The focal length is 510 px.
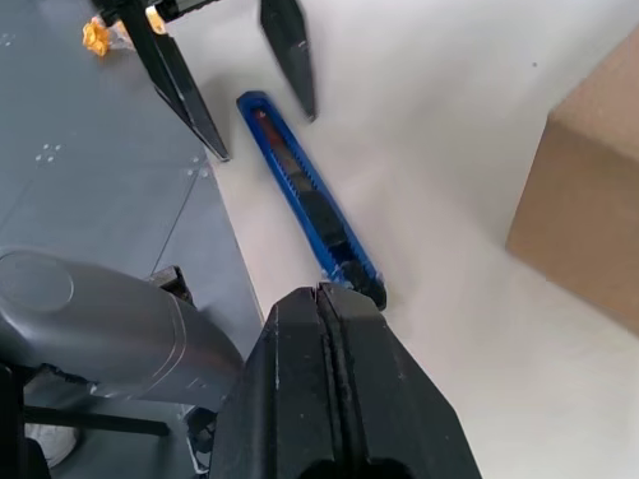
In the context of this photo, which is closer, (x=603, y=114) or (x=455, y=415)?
(x=455, y=415)

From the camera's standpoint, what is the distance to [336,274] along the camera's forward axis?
0.179m

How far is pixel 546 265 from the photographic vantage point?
169 millimetres

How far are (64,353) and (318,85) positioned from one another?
245 mm

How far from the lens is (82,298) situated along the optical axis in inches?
13.20

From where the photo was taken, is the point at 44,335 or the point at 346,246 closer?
the point at 346,246

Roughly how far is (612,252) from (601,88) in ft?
0.150

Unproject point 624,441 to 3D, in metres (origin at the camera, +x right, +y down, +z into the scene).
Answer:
(0.087, 0.058, 0.144)

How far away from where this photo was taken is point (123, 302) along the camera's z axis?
36.9 cm

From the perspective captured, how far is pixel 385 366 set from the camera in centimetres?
6.8

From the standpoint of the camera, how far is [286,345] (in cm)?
6.9

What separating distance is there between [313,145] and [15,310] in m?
0.219

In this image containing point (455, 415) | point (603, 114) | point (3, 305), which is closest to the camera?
point (455, 415)

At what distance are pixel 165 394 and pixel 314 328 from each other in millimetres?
405

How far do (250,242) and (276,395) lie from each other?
142 mm

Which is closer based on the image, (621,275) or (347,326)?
(347,326)

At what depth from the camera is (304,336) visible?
72 mm

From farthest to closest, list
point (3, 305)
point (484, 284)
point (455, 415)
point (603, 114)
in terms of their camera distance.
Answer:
1. point (3, 305)
2. point (484, 284)
3. point (603, 114)
4. point (455, 415)

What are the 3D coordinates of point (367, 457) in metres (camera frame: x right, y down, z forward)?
(0.005, 0.025, 0.056)

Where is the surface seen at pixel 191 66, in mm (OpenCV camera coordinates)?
(-67, -90, 260)

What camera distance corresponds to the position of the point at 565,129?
4.92 inches

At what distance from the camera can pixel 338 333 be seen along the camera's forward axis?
0.073m

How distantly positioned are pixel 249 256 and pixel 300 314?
0.396 ft
